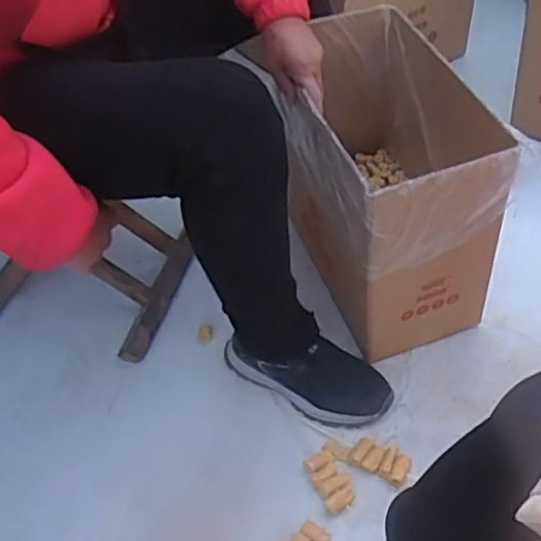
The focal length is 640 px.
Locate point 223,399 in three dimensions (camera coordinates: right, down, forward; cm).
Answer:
(-6.5, 18.2, 90.0)

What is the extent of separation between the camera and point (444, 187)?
27.26 inches

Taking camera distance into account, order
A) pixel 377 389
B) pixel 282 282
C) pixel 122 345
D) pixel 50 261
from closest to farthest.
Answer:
1. pixel 50 261
2. pixel 282 282
3. pixel 377 389
4. pixel 122 345

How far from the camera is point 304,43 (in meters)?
0.823

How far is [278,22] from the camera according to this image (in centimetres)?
81.6

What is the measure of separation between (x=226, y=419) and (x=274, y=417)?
0.067 metres

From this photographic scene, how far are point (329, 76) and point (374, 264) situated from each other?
391 mm

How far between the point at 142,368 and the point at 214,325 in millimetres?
120

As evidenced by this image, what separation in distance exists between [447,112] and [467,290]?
0.793ft

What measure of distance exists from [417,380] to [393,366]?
4.0cm

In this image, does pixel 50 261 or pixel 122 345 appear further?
pixel 122 345

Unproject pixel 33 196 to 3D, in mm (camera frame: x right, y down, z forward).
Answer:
(-215, -66, 619)

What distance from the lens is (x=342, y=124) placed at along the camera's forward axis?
1.078 m

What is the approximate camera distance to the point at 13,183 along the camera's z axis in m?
0.607

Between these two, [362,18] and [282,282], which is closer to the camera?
[282,282]

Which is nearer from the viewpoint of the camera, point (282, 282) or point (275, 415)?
point (282, 282)

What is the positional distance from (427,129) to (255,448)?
1.718 ft

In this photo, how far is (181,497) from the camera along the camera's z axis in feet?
2.670

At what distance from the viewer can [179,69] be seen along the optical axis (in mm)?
653

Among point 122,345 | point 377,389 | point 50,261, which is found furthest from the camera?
point 122,345

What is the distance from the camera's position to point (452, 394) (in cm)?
86.3

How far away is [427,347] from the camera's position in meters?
0.904

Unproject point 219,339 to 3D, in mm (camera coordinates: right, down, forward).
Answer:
(-74, 103, 957)
